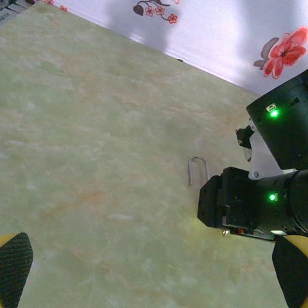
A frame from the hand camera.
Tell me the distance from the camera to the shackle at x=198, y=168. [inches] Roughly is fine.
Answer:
Approx. 16 inches
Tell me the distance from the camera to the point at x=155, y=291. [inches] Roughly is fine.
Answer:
Approx. 10 inches
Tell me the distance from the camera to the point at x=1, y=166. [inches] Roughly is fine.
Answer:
Approx. 11 inches
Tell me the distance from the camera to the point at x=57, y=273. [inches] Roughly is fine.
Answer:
Approx. 9 inches
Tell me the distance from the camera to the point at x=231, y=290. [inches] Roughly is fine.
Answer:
Approx. 12 inches
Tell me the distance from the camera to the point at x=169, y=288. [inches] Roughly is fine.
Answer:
Approx. 11 inches
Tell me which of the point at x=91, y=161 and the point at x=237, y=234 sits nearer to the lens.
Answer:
The point at x=237, y=234
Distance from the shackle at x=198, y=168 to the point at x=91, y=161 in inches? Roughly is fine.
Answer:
Approx. 7 inches
